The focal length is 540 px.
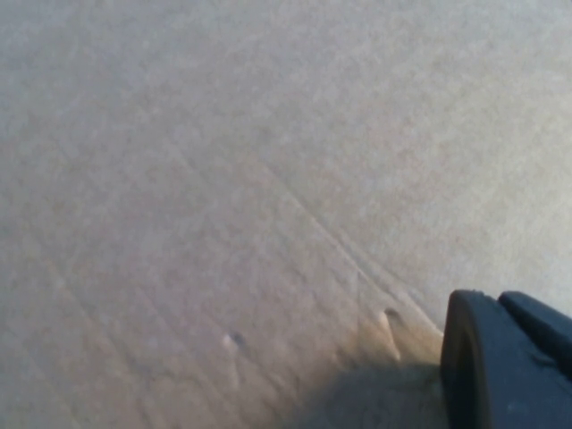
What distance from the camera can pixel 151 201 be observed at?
0.141 meters

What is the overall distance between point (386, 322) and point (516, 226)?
44 millimetres

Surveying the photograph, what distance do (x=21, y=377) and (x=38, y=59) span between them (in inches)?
3.65

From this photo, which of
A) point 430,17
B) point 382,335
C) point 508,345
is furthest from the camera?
point 430,17

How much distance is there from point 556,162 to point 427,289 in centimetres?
5.6

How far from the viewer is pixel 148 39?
0.166 metres

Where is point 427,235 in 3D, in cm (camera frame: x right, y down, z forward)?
(3.6, 0.4, 13.9)

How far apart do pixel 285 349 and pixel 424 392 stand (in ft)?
0.106

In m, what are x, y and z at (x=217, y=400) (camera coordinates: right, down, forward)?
(-0.015, 0.040, 0.119)

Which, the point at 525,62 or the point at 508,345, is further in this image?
the point at 525,62

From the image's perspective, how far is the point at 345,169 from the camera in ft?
0.485

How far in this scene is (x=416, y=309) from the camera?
0.426ft

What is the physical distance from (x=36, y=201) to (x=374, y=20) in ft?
0.376

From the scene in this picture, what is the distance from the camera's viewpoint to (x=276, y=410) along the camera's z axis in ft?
0.389

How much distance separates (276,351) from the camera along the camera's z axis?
12.4 cm

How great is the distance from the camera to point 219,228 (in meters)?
0.138

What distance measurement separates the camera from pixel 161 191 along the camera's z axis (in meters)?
0.142

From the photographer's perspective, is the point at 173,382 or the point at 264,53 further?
the point at 264,53

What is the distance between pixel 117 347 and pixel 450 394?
0.073 metres

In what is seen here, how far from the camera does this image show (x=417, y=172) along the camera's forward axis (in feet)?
0.488

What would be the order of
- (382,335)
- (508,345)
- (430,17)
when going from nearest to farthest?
(508,345)
(382,335)
(430,17)

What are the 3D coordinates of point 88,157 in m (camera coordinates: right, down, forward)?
(-0.053, -0.016, 0.146)
